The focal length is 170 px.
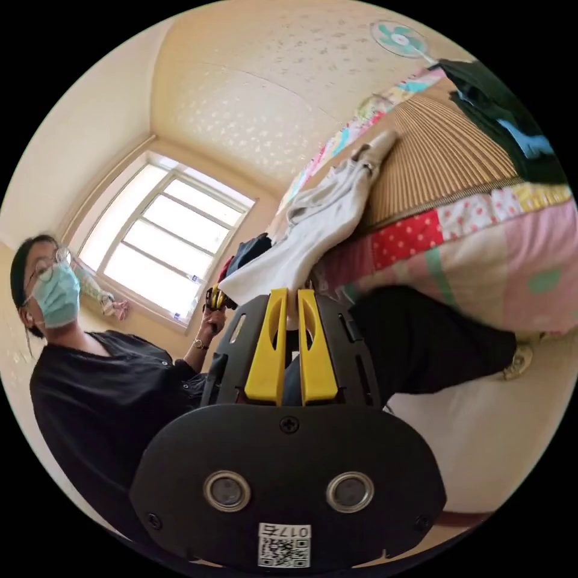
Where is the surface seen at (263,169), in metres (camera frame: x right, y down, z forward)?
(-0.390, -1.894, 2.124)

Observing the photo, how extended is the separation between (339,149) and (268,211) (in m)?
1.686

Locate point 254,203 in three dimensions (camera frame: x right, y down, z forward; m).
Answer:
(-0.548, -1.436, 2.394)

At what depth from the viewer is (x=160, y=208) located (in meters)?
2.014

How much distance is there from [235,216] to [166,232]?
1130 millimetres

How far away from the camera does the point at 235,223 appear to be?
2486 millimetres

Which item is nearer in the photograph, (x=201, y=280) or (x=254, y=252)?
(x=254, y=252)

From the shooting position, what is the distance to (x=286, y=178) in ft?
7.186

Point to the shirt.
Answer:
(318, 223)

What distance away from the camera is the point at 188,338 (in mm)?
1882

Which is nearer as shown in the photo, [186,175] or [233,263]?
[233,263]

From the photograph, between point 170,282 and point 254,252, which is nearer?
point 254,252

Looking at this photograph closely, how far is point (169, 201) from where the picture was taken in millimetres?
2074

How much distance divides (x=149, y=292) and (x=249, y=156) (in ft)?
7.921

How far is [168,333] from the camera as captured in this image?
5.959ft

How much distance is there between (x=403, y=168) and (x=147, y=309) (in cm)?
263.4

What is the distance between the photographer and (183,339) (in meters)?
1.865

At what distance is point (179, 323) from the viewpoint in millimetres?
1882
